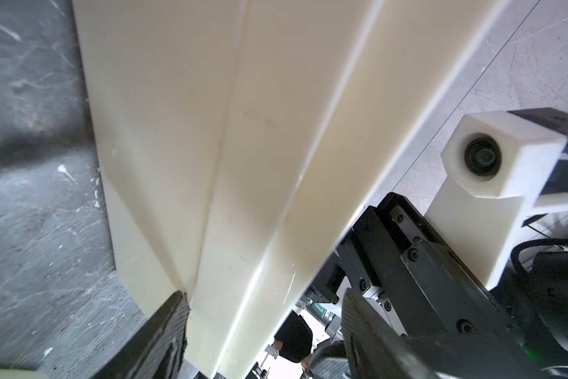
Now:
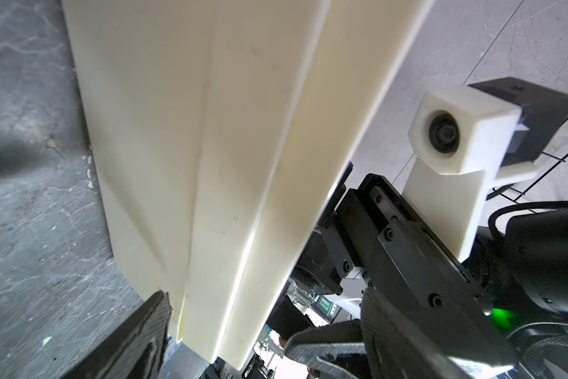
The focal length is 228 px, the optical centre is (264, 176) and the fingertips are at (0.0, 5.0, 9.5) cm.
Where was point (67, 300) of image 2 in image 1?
[70, 313]
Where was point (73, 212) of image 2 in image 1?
[79, 230]
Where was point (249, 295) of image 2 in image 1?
[252, 321]
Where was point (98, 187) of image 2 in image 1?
[104, 205]
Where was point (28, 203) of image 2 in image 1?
[37, 225]
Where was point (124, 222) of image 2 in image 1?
[130, 233]
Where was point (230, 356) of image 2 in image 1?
[229, 374]
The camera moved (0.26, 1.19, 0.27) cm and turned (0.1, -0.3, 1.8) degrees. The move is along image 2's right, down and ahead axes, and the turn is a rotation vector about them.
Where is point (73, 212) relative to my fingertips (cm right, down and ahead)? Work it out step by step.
In image 1: (79, 230)
Lens distortion: small
With the camera's turn undone = (79, 230) rotated by (-0.1, 0.3, -1.8) degrees = (83, 236)
Parallax in y = 236 - 212 = 24 px
Pixels from centre = 236 - 176 = 60 px
Depth = (focal length · move down - pixels from centre · move ahead) / parallax = (228 · 1.19 - 60 · 0.27) / 24 = (271.32 - 16.2) / 24 = 255.12 / 24 = 10.6 cm
Right of the camera = (x - centre x) · depth / focal length = (73 - 264) · 10.6 / 228 = -8.9 cm
Down from the camera = (y - centre y) · depth / focal length = (212 - 176) · 10.6 / 228 = 1.7 cm
Offset = (right, down, depth) - fingertips = (-8.9, 1.7, 10.6) - (0.0, 5.0, 9.5) = (-8.9, -3.3, 1.1) cm
Would closing now pinch that exact spot? no
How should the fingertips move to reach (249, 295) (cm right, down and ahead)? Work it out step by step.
In image 1: (252, 321)
Lens distortion: small
With the camera's turn undone = (252, 321) rotated by (-0.1, 0.3, -1.8) degrees = (258, 322)
Parallax in y = 322 - 295 = 27 px
Pixels from centre = 322 - 176 = 146 px
Depth = (focal length · move down - pixels from centre · move ahead) / parallax = (228 · 1.19 - 146 · 0.27) / 27 = (271.32 - 39.42) / 27 = 231.9 / 27 = 8.6 cm
Right of the camera ≈ -0.6 cm
Down from the camera ≈ 4.2 cm
Offset = (right, down, depth) - fingertips = (-0.6, 4.2, 8.6) - (0.0, 5.0, 9.5) = (-0.6, -0.8, -0.9) cm
Would closing now pinch that exact spot? maybe
